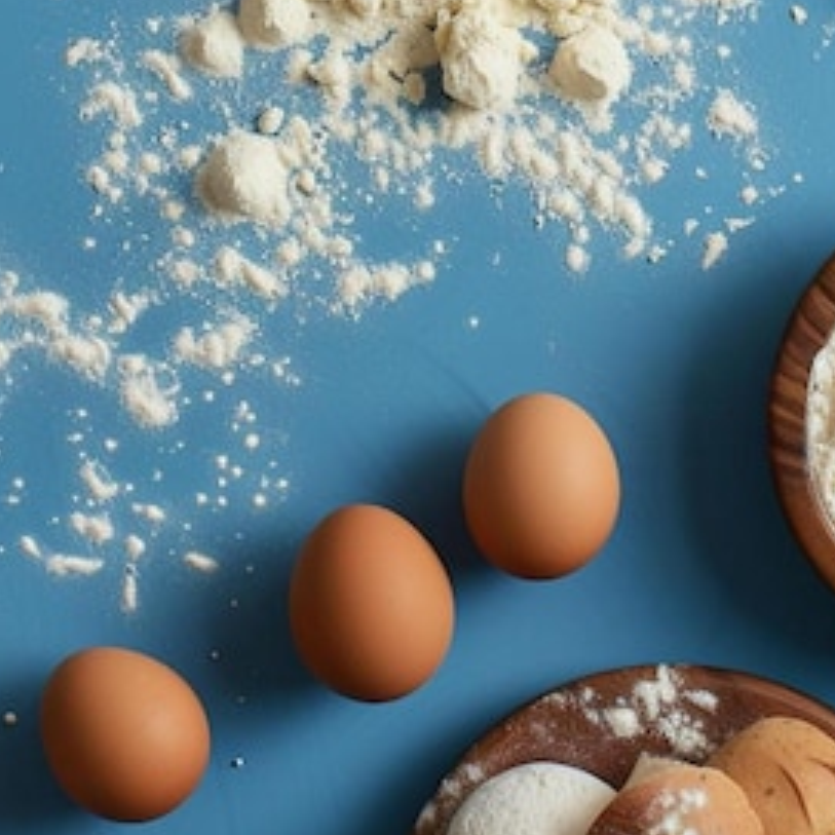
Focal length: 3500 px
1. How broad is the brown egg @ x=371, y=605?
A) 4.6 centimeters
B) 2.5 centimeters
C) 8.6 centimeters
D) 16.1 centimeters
A)
